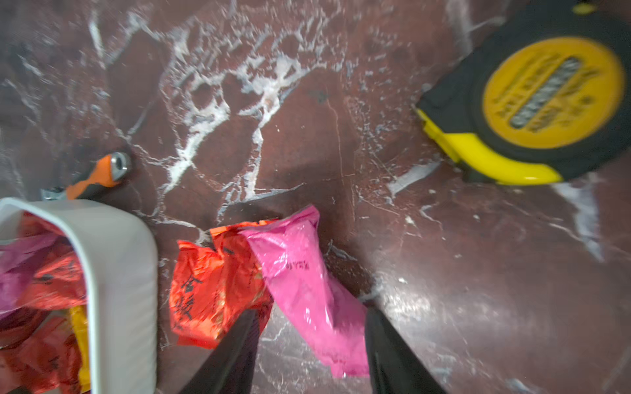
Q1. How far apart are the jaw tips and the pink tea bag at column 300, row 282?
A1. 40 mm

